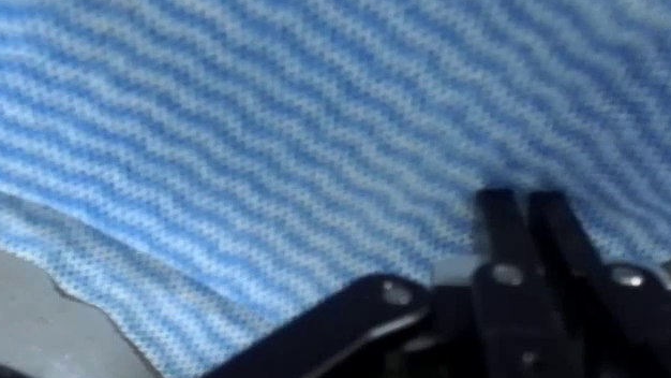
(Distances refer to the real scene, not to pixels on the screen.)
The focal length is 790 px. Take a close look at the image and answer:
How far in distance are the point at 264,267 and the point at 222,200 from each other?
2.0cm

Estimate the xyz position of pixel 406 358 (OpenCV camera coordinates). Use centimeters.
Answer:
(1.1, 2.5, 11.8)

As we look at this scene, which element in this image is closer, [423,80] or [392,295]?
[392,295]

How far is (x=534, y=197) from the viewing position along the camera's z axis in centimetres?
16.1

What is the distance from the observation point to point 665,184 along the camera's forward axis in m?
0.16

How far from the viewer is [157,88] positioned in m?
0.17

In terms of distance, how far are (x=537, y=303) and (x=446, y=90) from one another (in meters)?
0.06

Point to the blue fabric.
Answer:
[165,28]

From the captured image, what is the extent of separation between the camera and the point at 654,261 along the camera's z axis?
0.549 feet

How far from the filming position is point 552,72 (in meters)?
0.15

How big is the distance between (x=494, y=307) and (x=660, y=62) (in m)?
0.06

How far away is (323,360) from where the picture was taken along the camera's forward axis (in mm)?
104

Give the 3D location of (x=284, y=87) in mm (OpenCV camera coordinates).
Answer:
(-11, -21, 165)

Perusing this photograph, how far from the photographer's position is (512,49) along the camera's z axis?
154mm

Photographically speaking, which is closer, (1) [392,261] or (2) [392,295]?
(2) [392,295]

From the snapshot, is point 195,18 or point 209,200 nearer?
point 195,18

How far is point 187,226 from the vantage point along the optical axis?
0.18m
